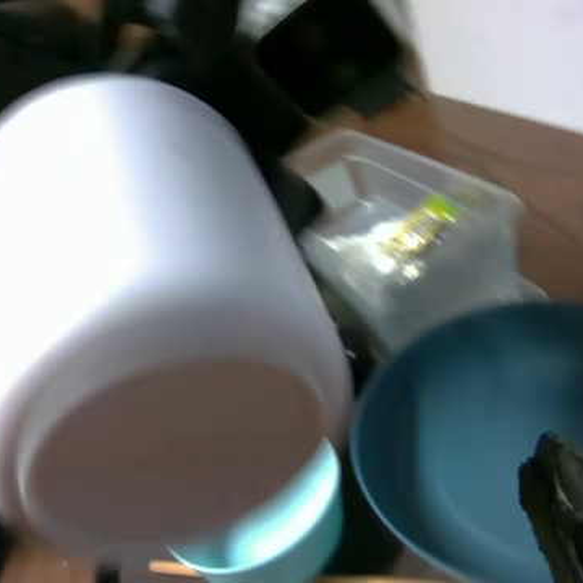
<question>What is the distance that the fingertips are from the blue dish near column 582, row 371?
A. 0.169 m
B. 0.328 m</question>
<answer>B</answer>
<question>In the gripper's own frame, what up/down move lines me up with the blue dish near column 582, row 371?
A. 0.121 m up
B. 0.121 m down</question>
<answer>B</answer>
